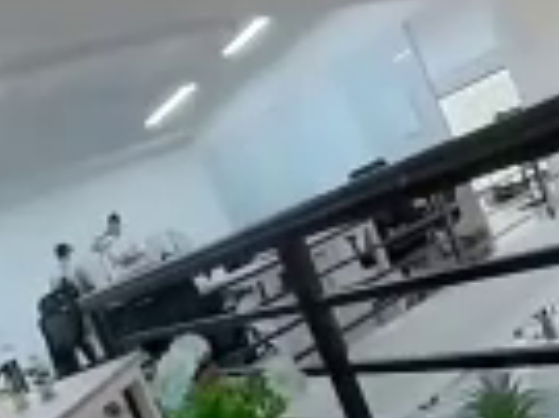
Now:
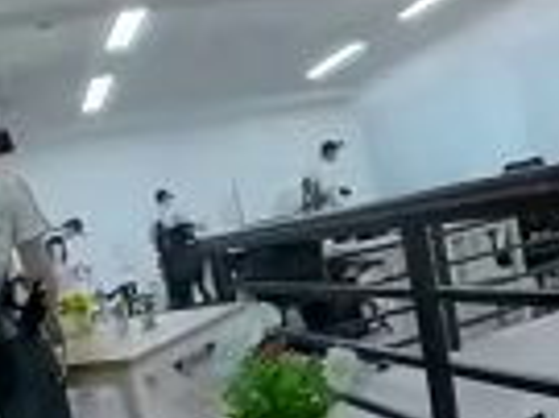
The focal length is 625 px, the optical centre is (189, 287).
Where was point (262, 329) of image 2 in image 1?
[195, 360]
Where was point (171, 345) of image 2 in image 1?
[74, 411]
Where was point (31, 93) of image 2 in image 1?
out of view
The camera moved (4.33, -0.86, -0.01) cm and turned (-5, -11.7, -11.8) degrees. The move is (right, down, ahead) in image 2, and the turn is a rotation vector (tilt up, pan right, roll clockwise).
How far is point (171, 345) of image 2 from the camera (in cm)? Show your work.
Same point in image 1: (74, 411)
Lens distortion: small
Corrected for the turn = (74, 411) rotated by (5, 11.7, 11.8) degrees = (186, 341)
Shift in x = 186 - 171 = 15 px
Pixels from centre = 186 - 189 = -3 px
Depth = (focal length * move right - pixels from centre * move ahead) / shift = (625 * 4.33 - (-3) * (-0.01)) / 15 = (2706.25 - 0.03) / 15 = 2706.22 / 15 = 180.4 cm
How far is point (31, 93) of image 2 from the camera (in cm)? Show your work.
Same point in image 1: out of view, so can't triangulate
Depth: about 530.5 cm
